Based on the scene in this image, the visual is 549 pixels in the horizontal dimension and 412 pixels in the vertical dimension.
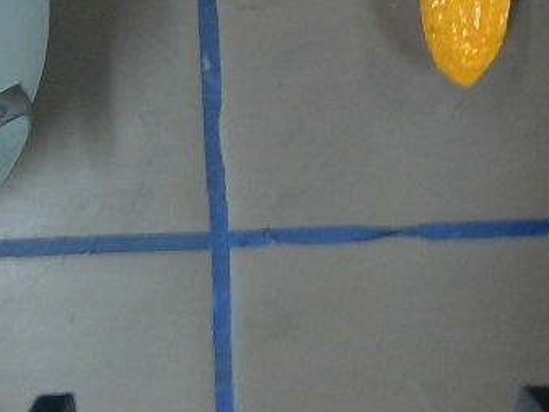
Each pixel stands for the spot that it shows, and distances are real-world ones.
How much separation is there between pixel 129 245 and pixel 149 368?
0.238 feet

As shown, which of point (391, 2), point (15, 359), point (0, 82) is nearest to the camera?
point (0, 82)

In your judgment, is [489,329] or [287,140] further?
[489,329]

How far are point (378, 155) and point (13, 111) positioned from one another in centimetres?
18.4

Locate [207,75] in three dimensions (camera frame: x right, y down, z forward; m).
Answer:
(-0.034, -0.066, 0.374)

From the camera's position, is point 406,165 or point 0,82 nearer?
point 0,82

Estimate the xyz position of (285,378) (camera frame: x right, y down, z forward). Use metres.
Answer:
(0.006, 0.095, 0.427)

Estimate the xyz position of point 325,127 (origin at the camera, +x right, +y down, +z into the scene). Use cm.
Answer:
(2.6, -4.0, 38.5)

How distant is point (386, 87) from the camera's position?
0.380 metres

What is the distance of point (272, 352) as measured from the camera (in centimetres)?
42.2

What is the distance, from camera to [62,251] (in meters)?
0.400

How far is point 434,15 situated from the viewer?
34.1cm

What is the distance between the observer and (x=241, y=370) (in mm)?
425

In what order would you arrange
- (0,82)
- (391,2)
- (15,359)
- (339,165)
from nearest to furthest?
(0,82) < (391,2) < (339,165) < (15,359)

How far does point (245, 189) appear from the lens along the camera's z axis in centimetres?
39.3

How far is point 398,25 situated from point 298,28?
49 mm

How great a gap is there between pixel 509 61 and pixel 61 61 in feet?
0.739

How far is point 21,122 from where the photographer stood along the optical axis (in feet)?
1.033

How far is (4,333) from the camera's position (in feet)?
1.353

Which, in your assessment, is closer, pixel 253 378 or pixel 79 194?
pixel 79 194

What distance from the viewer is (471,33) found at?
0.339 m

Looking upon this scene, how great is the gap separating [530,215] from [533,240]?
0.014 metres
